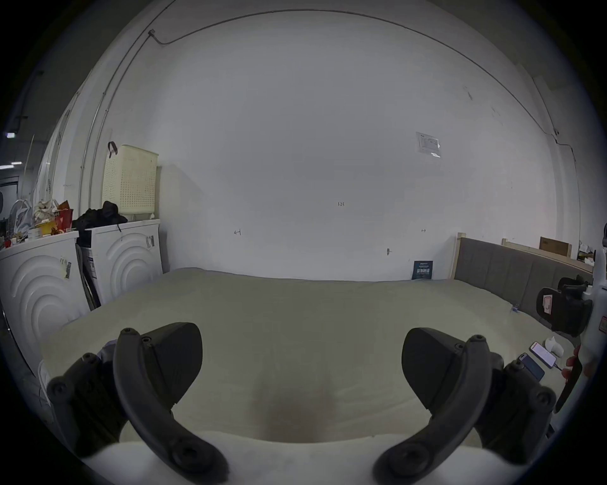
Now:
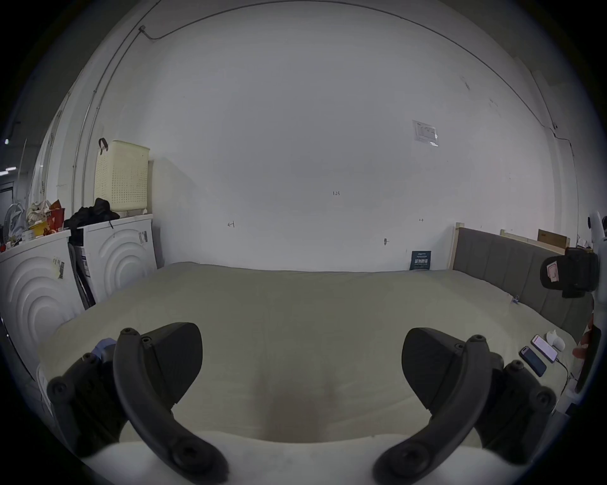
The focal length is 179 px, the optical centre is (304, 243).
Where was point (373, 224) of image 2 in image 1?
[376, 235]
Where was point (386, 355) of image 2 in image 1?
[386, 361]
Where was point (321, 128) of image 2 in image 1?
[327, 140]
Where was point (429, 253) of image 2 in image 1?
[430, 263]
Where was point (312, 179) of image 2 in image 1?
[317, 190]
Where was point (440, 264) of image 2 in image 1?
[442, 273]
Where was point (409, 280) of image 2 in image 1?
[411, 289]
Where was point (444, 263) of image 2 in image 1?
[446, 273]
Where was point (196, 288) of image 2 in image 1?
[202, 294]
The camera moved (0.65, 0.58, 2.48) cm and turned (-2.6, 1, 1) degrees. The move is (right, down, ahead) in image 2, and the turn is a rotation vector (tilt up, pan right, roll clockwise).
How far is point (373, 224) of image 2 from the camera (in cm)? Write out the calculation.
In image 1: (376, 235)
Lens distortion: small
Corrected for the turn = (376, 235) rotated by (2.6, -1, -1) degrees = (372, 226)
Shift in y = 226 − 224 = 2 px, too small to triangulate
Depth ≈ 105.8 cm
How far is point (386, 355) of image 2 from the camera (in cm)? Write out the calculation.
In image 1: (386, 361)
Lens distortion: too large to triangulate
Depth ≈ 38.3 cm
